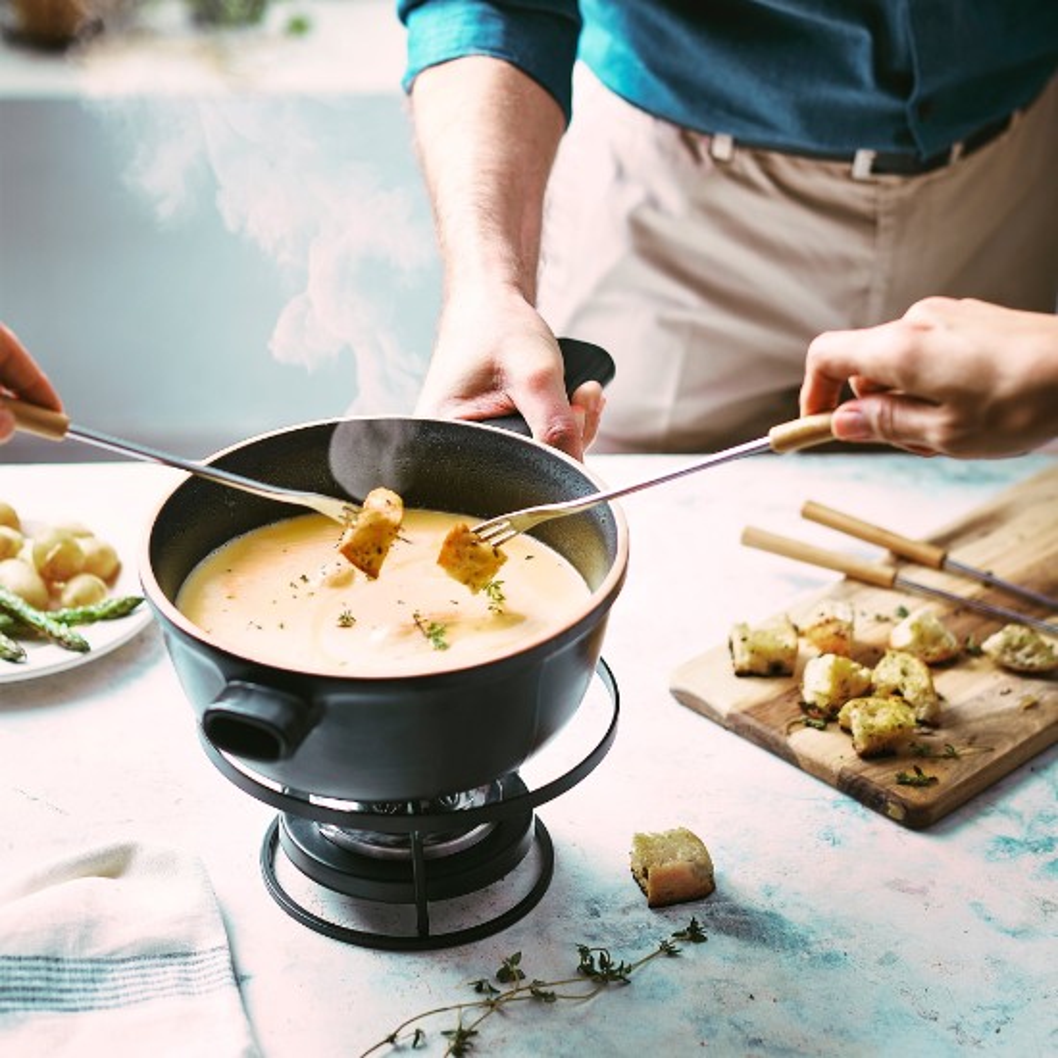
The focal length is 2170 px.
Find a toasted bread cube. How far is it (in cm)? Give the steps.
Pixel: (374, 531)
Edges: (358, 568), (391, 491)
Size in the image = sqrt((391 - 358)^2 + (568 - 491)^2) = 84 px
True size: about 3.7 cm
Distance from the camera = focal length * true size / size in the image = 2170 * 3.7 / 84 = 95.6 cm
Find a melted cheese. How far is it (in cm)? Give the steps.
Pixel: (377, 614)
Edges: (177, 599), (585, 599)
Size in the image = 585 - 177 = 408 px
True size: about 18.4 cm
Distance from the camera = focal length * true size / size in the image = 2170 * 18.4 / 408 = 97.9 cm
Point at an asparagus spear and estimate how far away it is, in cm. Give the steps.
Pixel: (97, 610)
Edges: (52, 620), (141, 601)
Size in the image = sqrt((141 - 52)^2 + (620 - 601)^2) = 91 px
True size: about 4.8 cm
Distance from the camera = focal length * true size / size in the image = 2170 * 4.8 / 91 = 114.5 cm
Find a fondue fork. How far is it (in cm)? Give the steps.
Pixel: (562, 508)
Edges: (478, 535), (828, 424)
Size in the image = sqrt((828 - 478)^2 + (535 - 424)^2) = 367 px
True size: about 15.7 cm
Distance from the camera = focal length * true size / size in the image = 2170 * 15.7 / 367 = 92.8 cm
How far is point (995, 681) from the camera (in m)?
1.114
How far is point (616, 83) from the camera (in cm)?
146.0
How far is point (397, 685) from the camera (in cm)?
83.5
